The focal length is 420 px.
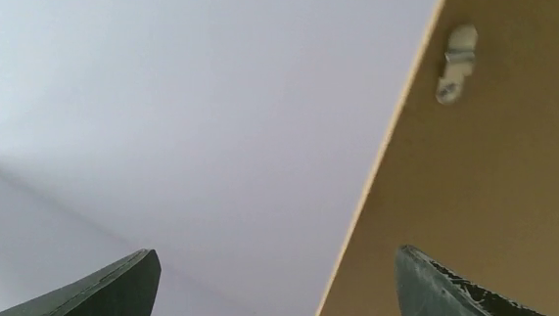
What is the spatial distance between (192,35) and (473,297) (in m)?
0.555

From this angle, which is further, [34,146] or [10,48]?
[34,146]

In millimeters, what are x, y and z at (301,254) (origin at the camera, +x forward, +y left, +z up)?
(688, -36, -161)

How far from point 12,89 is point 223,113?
35.3cm

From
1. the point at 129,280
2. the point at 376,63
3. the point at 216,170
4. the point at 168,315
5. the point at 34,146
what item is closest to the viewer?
the point at 129,280

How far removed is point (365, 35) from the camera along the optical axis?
534 millimetres

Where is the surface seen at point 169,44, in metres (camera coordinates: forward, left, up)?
(0.596, 0.150, 0.155)

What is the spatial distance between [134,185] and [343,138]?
0.358 meters

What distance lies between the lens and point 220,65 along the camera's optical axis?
59.5 centimetres

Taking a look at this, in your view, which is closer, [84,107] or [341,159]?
[341,159]

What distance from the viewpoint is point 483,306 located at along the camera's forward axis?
0.086 m

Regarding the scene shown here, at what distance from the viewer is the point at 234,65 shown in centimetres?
59.0

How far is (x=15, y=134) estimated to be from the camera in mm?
729

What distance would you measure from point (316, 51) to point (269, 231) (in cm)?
29.6

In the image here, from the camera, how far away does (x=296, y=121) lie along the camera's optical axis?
0.605 metres

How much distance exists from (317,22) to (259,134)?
179 mm

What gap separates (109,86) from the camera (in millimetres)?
647

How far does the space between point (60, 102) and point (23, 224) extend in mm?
210

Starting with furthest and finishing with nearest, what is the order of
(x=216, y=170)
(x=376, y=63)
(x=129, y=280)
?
(x=216, y=170)
(x=376, y=63)
(x=129, y=280)

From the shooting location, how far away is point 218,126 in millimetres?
636

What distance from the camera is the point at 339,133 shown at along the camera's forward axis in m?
0.598

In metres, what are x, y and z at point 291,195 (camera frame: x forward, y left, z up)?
(0.654, -0.019, -0.058)

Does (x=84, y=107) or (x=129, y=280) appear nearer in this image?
(x=129, y=280)
